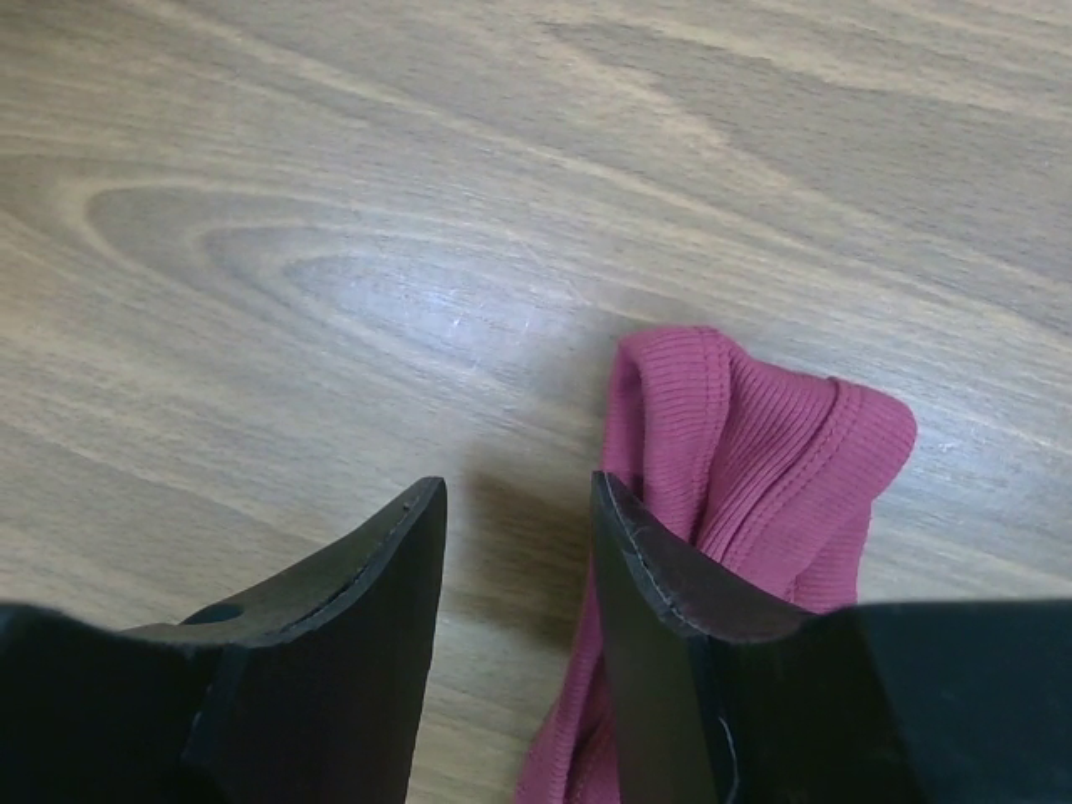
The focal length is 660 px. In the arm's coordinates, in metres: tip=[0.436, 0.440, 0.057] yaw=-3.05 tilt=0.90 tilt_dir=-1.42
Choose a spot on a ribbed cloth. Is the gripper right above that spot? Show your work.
Ribbed cloth: at (764, 461)
Where the gripper would land: (524, 484)
Gap right in the image ≈ 0.056 m
Gap up in the image ≈ 0.007 m
Image right, in the arm's axes = (cos(yaw), sin(yaw)) = (cos(-3.05), sin(-3.05)) = (-0.996, -0.091)
Image up, in the arm's axes = (-sin(yaw), cos(yaw)) = (0.091, -0.996)
Move = gap right × image right + gap up × image up = 0.056 × (-0.996, -0.091) + 0.007 × (0.091, -0.996) = (-0.055, -0.012) m
Goal = tip + move = (0.436, 0.440) + (-0.055, -0.012) = (0.381, 0.428) m
Distance to move = √((-0.055)² + (-0.012)²) = 0.056 m
Lined up (within 0.02 m)? 0.056 ≥ 0.02, so no
